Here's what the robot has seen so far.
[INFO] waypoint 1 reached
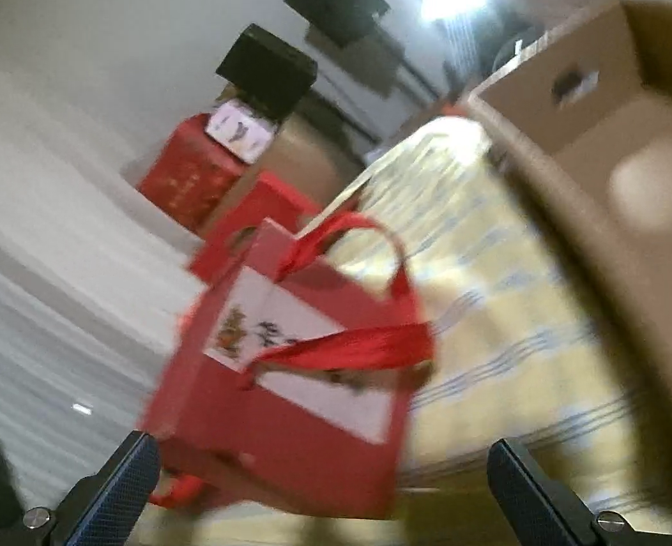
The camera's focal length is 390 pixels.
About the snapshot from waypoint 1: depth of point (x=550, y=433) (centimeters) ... 15.1
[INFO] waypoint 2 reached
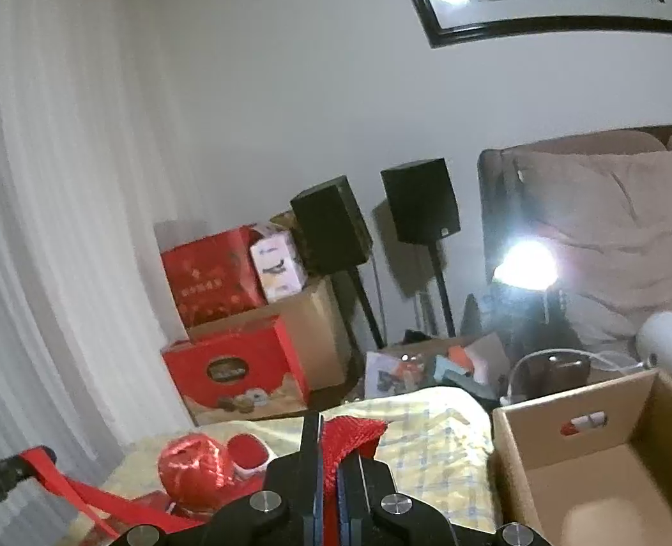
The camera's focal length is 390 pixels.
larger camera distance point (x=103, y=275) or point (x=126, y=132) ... point (x=126, y=132)
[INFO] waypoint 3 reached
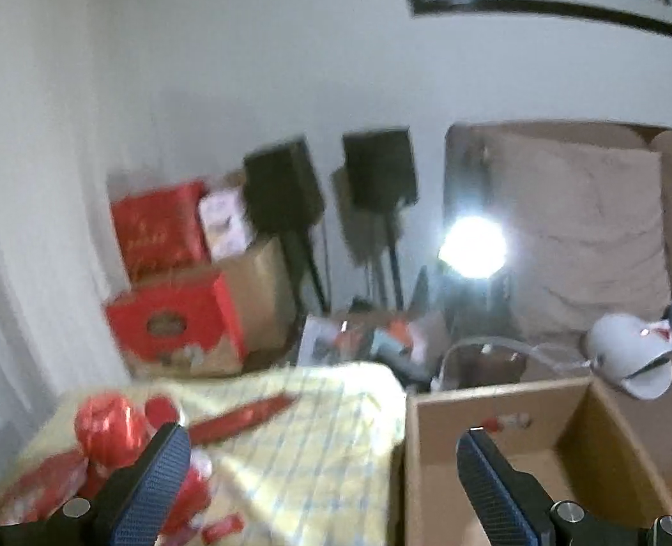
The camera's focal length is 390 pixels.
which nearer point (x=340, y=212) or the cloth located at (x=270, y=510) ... cloth located at (x=270, y=510)
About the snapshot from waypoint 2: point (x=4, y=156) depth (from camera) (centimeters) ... 52.4
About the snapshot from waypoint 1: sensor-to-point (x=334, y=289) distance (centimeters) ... 24.1
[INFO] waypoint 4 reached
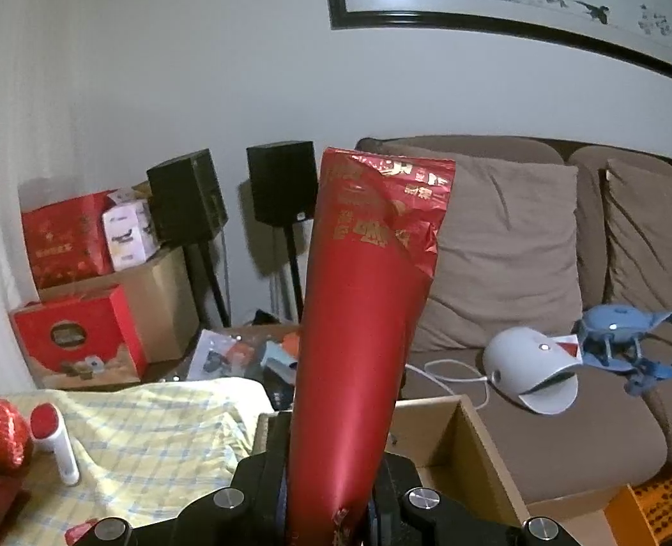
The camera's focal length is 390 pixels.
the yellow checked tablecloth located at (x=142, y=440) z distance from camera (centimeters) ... 42.9
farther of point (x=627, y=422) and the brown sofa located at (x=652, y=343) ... brown sofa located at (x=652, y=343)
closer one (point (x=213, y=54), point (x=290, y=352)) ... point (x=290, y=352)
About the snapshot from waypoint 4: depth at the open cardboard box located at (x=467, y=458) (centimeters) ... 39.2
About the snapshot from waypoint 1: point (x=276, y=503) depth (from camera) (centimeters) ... 19.7
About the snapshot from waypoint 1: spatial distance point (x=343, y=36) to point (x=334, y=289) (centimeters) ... 100.2
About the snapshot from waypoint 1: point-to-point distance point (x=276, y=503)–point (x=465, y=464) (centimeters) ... 11.0
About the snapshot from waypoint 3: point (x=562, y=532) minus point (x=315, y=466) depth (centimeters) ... -33.8
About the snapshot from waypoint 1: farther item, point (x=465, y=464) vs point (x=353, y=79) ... point (x=353, y=79)
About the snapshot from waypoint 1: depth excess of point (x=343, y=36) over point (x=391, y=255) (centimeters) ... 61.0
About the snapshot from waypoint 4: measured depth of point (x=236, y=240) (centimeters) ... 131.3
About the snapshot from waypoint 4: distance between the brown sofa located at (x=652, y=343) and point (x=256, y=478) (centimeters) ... 112.2
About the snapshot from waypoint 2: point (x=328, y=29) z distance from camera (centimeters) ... 116.9
